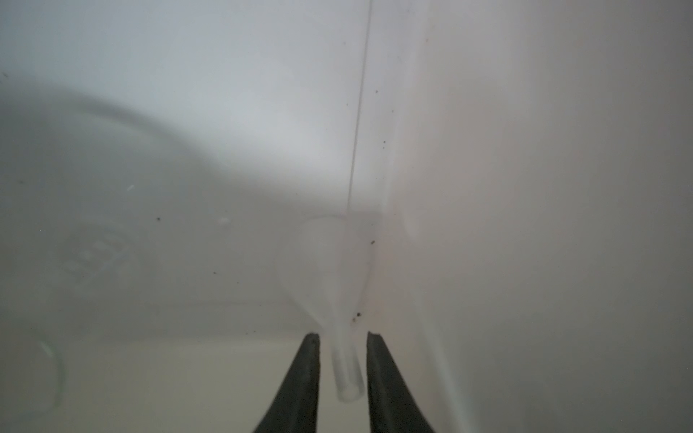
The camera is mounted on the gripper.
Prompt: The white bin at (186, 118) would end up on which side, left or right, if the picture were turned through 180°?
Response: Right.

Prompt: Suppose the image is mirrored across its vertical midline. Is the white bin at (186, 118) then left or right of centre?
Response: Right.

